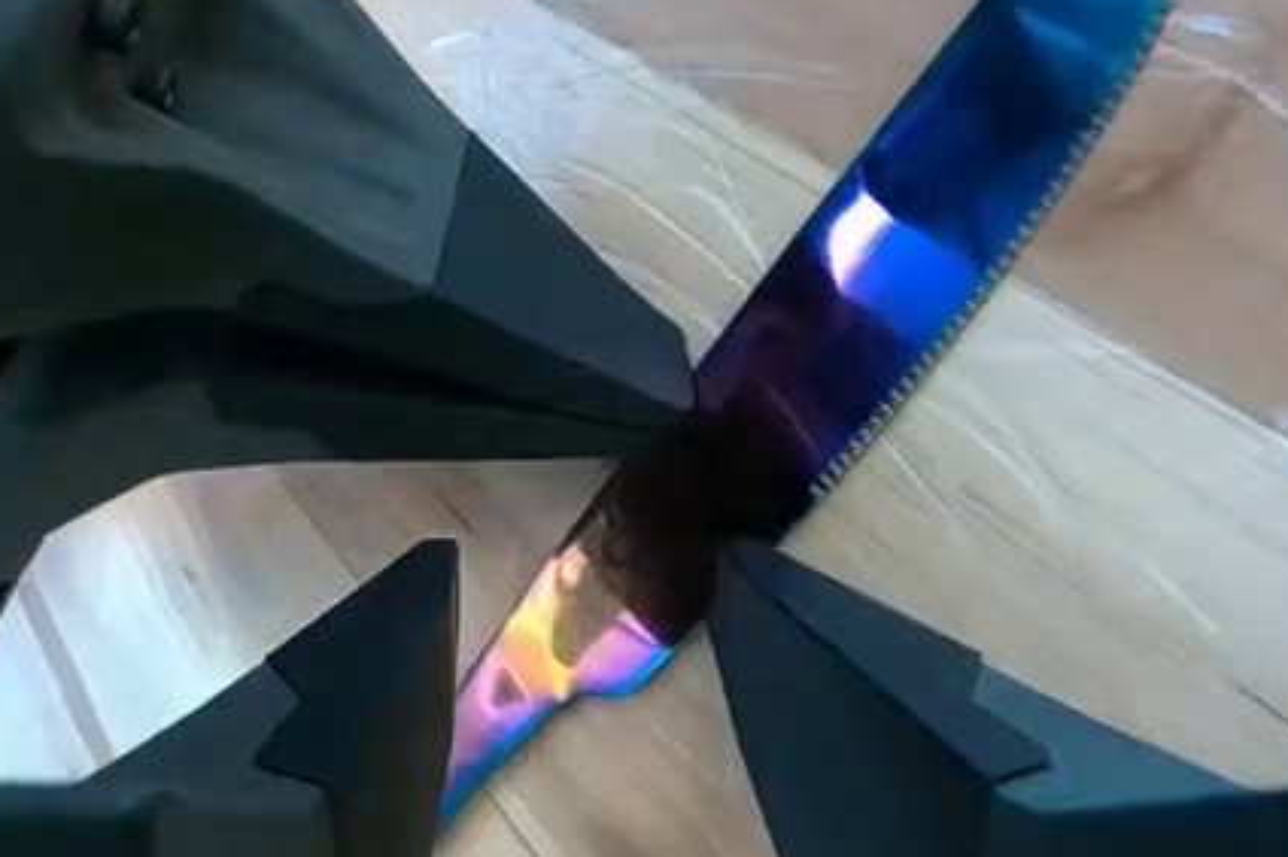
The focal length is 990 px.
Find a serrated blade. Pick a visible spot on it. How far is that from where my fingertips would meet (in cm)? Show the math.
Where the fingertips would meet: at (598, 585), depth ≈ 10.9 cm
Serrated blade: at (885, 275), depth ≈ 10.1 cm
Ahead = object depth - fingertip depth = 10.1 - 10.9 = -0.8 cm
Right of the fingertips ≈ 2.9 cm
Down from the fingertips ≈ -3.3 cm
Total distance = √(ahead² + right² + down²) = √((-0.8)² + 2.9² + (-3.3)²) = 4.5 cm
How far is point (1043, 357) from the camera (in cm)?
9.4
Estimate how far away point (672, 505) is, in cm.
11.6
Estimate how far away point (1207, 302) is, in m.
0.086
